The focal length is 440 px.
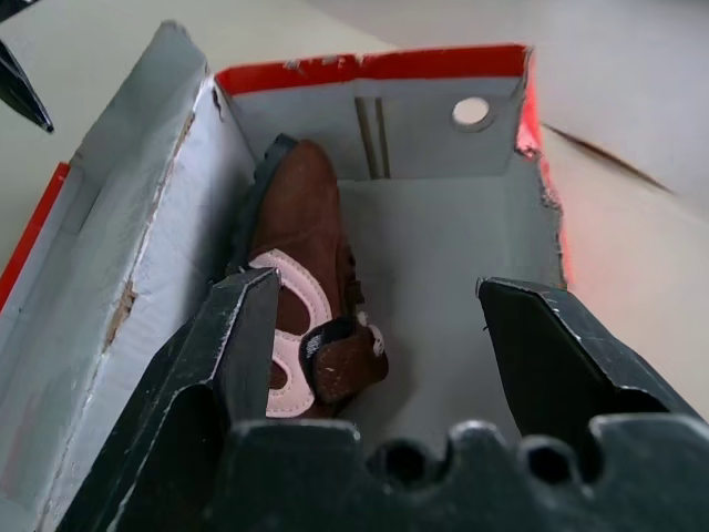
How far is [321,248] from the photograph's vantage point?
18.1 centimetres

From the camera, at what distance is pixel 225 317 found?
2.81 inches

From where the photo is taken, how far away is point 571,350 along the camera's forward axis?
0.219 ft

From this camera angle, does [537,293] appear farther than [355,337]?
No

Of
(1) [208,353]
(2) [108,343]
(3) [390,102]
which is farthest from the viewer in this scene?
(3) [390,102]

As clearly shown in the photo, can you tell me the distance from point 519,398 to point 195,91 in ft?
0.58

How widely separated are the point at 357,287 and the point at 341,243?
2.2cm

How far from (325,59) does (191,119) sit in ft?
0.21

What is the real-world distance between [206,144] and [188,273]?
0.06m

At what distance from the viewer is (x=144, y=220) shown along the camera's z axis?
0.509ft

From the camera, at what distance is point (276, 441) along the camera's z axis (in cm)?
5.4

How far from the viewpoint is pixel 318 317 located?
0.17 meters

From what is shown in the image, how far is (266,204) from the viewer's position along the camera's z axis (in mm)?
181

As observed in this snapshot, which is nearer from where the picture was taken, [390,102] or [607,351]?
[607,351]

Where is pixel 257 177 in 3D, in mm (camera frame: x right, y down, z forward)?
(-40, -39, 194)

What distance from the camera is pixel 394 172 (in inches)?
9.17

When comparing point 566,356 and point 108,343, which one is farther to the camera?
point 108,343

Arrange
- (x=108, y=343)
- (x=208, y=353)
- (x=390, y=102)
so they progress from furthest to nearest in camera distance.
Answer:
(x=390, y=102) > (x=108, y=343) > (x=208, y=353)

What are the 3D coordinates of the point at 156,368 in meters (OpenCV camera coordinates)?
(-0.028, 0.015, 0.064)

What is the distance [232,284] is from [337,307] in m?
0.10

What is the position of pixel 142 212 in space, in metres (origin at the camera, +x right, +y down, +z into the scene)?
(-0.076, -0.020, 0.160)

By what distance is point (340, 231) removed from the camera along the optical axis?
7.73 inches
